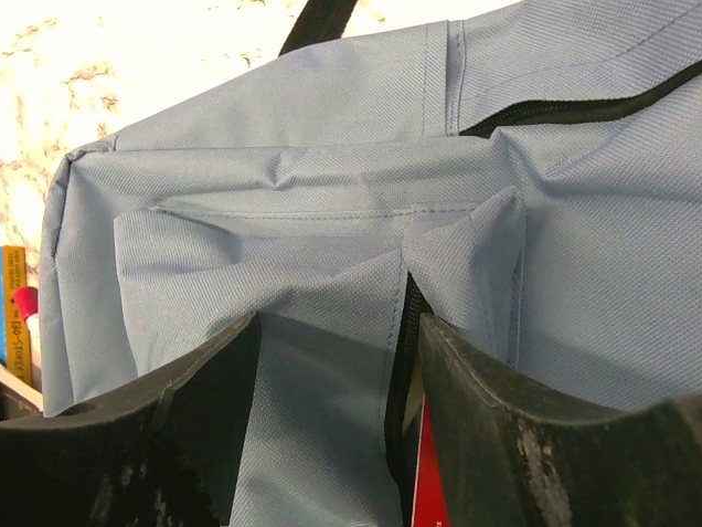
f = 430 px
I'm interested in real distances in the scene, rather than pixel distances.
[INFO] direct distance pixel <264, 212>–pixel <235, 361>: 86 mm.
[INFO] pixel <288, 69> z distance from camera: 195 mm.
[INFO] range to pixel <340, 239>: 171 mm.
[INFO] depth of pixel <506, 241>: 150 mm.
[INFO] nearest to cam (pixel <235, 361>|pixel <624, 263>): Pixel <235, 361>.
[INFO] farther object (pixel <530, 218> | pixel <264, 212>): Pixel <264, 212>.
